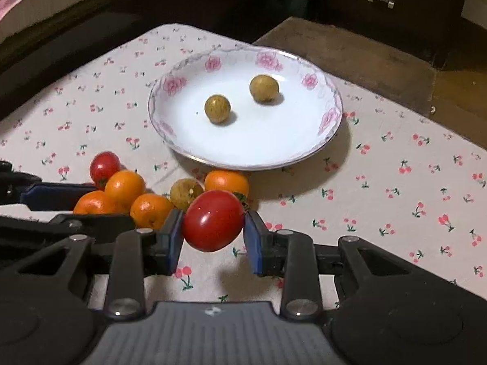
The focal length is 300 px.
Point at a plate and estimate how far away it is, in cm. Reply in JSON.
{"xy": [282, 133], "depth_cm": 28.2}
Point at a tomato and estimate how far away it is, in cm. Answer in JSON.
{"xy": [212, 221], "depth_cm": 13.4}
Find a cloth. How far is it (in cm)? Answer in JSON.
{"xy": [395, 180], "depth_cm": 23.7}
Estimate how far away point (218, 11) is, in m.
0.65
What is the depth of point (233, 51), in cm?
34.4
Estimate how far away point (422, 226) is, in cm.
20.2
